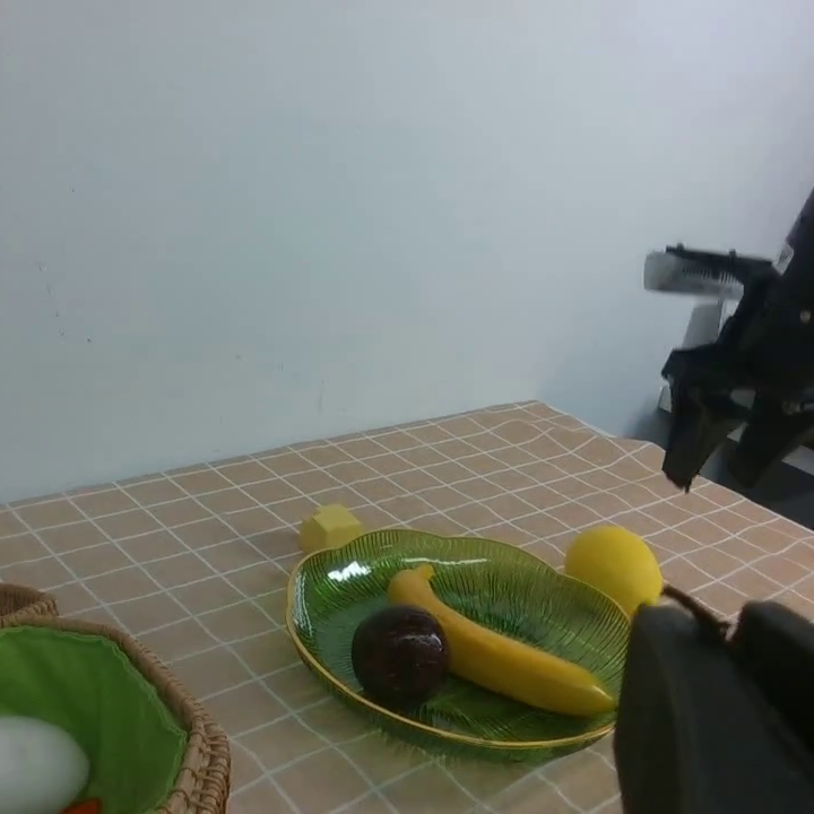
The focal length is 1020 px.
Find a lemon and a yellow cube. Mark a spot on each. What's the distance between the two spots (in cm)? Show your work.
Lemon: pixel (609, 555), depth ≈ 78.5 cm
Yellow cube: pixel (334, 527), depth ≈ 83.5 cm
Offset in the image plane ≈ 21.1 cm
Depth offset = 83.5 - 78.5 = 5.0 cm
Straight-line distance = sqrt(offset in the image plane^2 + depth offset^2) = sqrt(21.1^2 + 5.0^2) = 21.7 cm
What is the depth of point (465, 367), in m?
1.232
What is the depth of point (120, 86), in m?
0.818
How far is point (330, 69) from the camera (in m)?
0.941
